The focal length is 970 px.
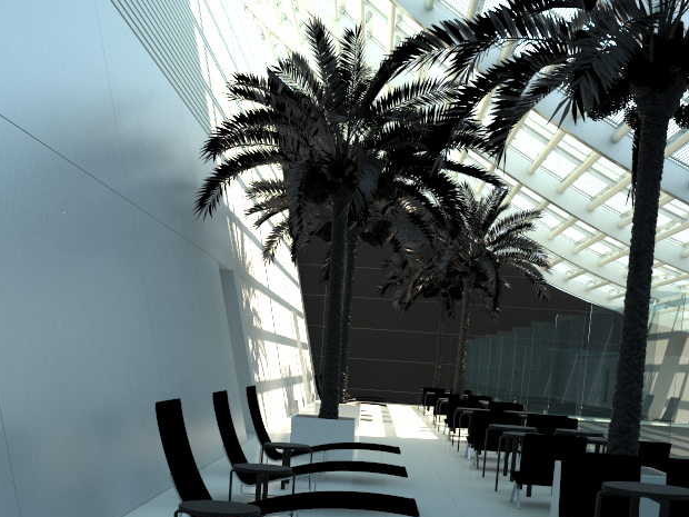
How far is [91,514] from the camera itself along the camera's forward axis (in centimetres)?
772

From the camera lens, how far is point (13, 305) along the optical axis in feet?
23.1

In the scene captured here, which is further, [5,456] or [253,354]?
[253,354]

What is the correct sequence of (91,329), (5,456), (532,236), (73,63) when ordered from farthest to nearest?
(532,236)
(73,63)
(91,329)
(5,456)

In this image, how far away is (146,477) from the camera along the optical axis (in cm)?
971

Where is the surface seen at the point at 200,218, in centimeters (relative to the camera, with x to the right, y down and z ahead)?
(-240, -63, 1668)

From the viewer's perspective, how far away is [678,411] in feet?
38.7

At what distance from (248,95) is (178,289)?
309 cm

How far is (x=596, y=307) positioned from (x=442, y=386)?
2532 cm

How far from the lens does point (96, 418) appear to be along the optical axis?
8.42 metres

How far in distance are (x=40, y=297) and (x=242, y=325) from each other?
12091mm

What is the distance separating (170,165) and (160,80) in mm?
1343

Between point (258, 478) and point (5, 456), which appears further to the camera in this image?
point (258, 478)

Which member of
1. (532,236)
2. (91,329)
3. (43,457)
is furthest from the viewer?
(532,236)

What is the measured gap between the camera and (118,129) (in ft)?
38.3

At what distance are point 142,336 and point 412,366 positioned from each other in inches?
1175

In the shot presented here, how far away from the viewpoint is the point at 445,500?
11.1 meters

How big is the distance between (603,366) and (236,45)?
17.4m

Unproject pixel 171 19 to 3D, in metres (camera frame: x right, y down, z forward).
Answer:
(-2.91, -3.88, 17.58)

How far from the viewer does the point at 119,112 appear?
11917mm

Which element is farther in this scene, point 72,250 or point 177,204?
point 177,204

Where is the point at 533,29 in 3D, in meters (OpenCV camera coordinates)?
(1.83, -2.14, 10.26)

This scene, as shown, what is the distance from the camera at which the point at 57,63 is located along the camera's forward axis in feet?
31.5
